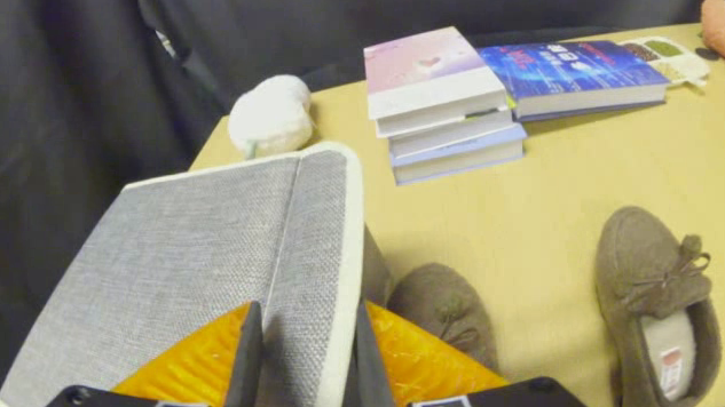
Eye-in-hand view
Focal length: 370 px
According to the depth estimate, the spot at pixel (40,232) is 0.42 metres from the camera.
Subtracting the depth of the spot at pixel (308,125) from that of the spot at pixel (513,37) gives 0.15 metres.
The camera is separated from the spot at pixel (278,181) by 0.21 metres.
